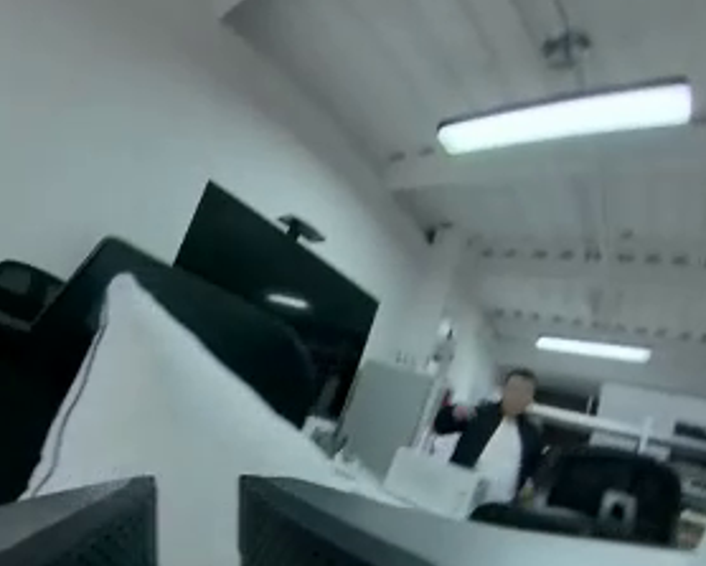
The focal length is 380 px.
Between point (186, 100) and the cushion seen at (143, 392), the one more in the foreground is the cushion seen at (143, 392).
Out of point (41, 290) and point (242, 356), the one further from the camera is point (41, 290).
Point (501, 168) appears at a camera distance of 2.48 m.
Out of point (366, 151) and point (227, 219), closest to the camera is point (227, 219).
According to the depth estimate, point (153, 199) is 1.54 m from the camera.
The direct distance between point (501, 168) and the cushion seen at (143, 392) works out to 2.61 m.
